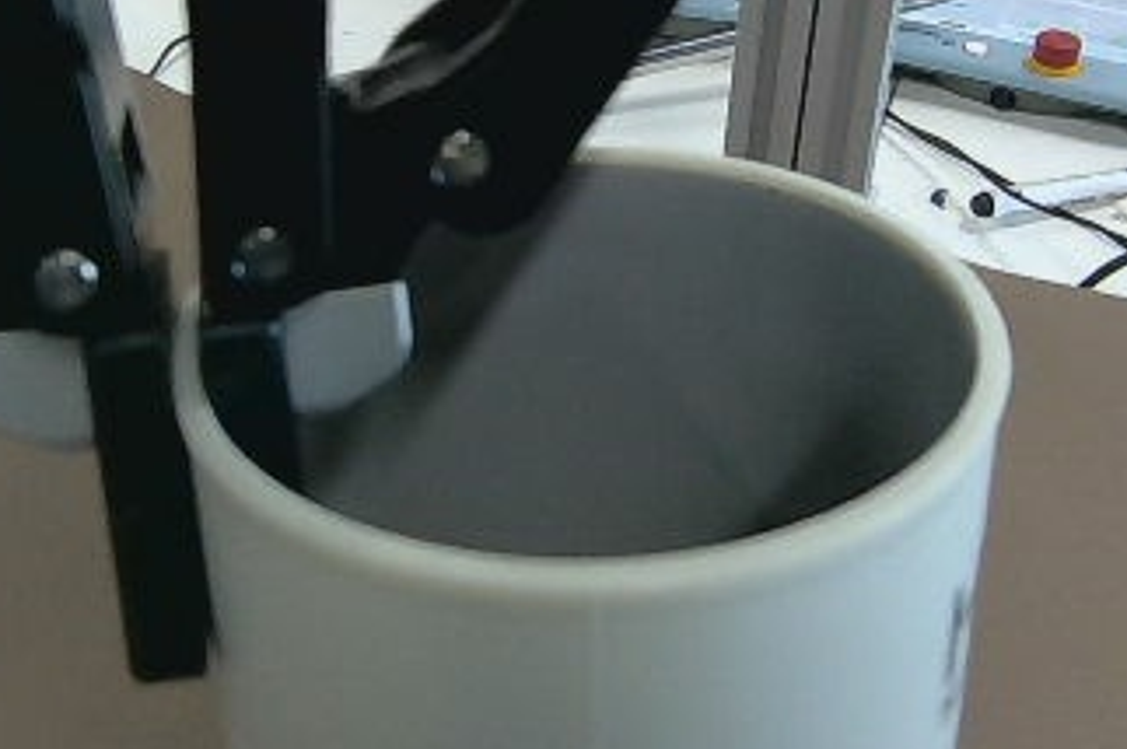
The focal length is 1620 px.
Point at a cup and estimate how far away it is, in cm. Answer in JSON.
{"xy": [582, 722], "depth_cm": 13.6}
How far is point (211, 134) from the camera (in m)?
0.143
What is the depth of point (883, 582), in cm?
14.0
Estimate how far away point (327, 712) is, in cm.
14.5
